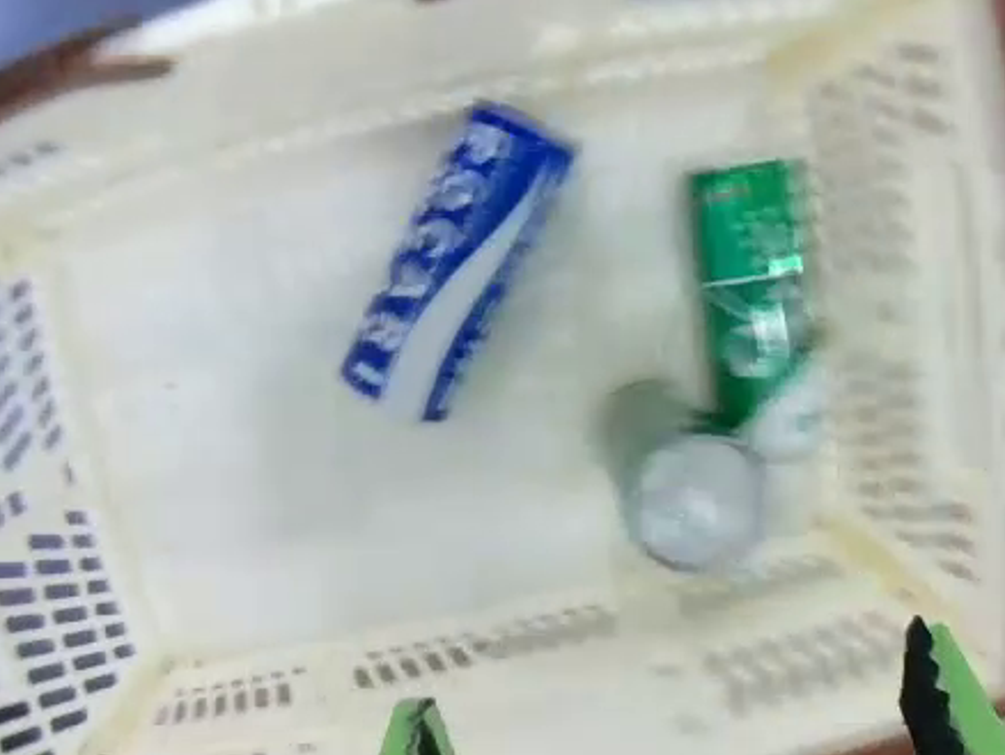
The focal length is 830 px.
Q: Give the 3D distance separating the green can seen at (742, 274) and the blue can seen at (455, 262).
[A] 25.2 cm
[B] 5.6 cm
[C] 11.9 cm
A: [C] 11.9 cm
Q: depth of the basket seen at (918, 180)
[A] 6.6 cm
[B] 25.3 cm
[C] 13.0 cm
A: [B] 25.3 cm
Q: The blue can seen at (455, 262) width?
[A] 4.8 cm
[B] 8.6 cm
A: [A] 4.8 cm
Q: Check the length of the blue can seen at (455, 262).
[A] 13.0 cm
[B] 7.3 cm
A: [A] 13.0 cm
